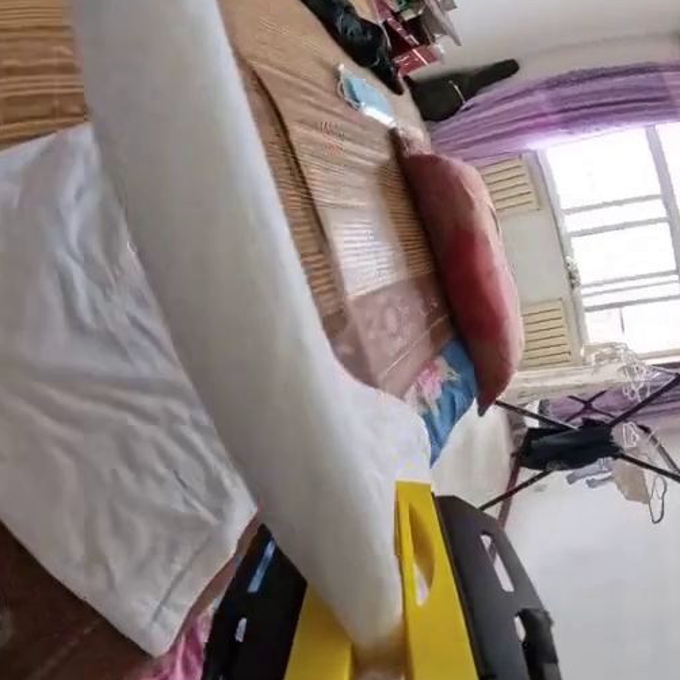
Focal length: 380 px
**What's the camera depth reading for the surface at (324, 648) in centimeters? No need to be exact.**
5

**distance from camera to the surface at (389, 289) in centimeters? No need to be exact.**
73

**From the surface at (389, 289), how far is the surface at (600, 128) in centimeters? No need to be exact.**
352

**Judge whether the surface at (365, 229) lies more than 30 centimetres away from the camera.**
Yes.

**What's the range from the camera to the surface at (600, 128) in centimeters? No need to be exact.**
273

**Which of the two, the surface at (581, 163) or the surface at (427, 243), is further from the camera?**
surface at (581, 163)

